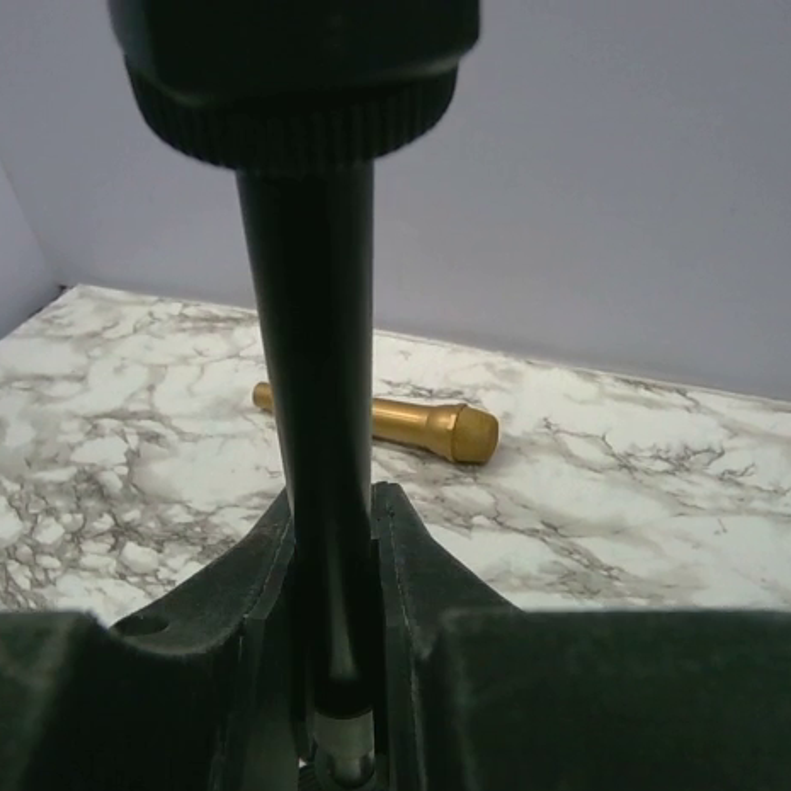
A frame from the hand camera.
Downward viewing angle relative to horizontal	39 deg
